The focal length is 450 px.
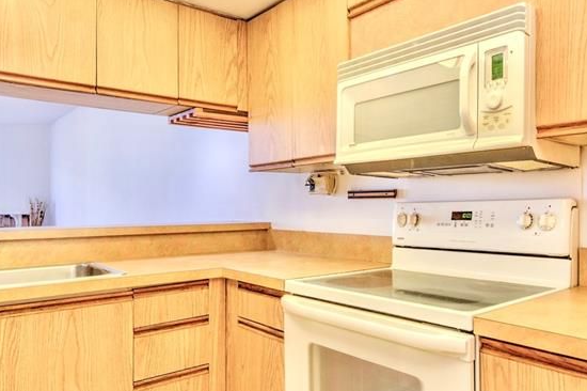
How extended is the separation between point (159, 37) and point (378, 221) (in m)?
1.36

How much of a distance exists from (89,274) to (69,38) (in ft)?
3.39

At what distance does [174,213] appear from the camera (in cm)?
406

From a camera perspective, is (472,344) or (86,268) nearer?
(472,344)

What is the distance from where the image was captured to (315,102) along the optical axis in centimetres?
197

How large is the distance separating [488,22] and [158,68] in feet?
5.09

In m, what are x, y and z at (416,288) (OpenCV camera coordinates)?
(0.40, 0.29, 1.40)

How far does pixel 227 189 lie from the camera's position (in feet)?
10.6

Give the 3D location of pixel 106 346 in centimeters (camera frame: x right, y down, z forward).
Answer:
(-66, 54, 171)

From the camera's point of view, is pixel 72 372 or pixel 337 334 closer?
pixel 337 334

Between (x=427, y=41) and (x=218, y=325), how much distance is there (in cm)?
139

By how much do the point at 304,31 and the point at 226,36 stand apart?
1.83 ft

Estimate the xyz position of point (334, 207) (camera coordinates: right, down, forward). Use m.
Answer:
(0.23, 0.06, 2.30)

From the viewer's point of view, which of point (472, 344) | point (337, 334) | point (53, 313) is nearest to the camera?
point (472, 344)

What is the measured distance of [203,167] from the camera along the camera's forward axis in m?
3.52

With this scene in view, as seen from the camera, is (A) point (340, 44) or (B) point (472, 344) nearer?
(B) point (472, 344)

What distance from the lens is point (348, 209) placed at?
2.22m

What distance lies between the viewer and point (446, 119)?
4.36 feet

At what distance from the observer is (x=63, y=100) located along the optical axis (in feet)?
7.30

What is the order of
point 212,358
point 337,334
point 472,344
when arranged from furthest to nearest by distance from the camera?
point 212,358, point 337,334, point 472,344

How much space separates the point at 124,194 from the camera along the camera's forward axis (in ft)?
16.8

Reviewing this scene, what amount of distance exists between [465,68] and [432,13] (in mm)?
342

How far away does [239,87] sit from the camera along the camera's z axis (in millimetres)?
2442
